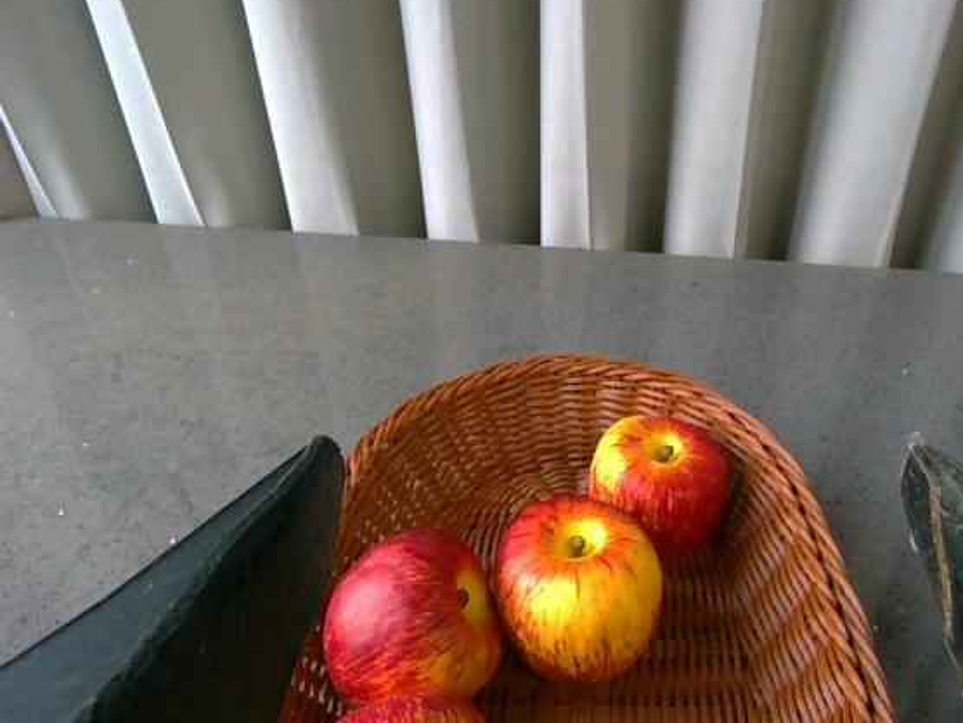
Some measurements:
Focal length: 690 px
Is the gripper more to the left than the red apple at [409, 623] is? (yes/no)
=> No
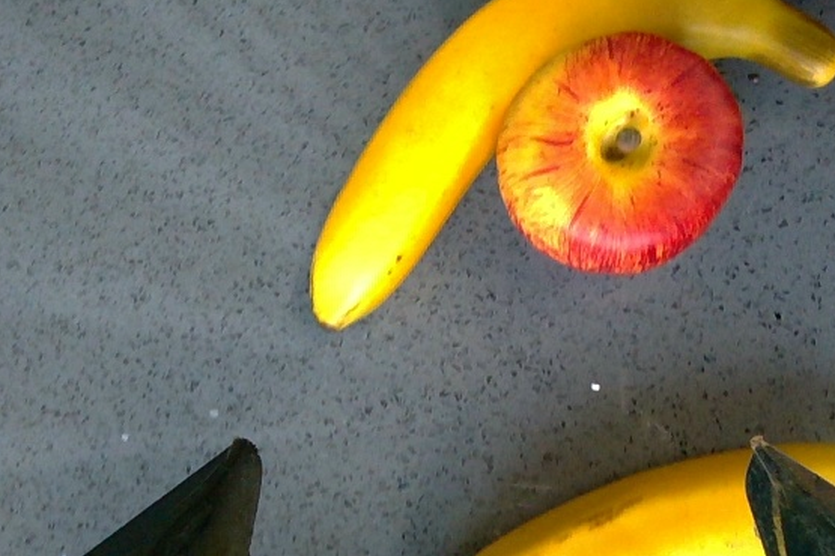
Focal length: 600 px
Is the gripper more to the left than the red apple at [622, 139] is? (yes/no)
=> Yes
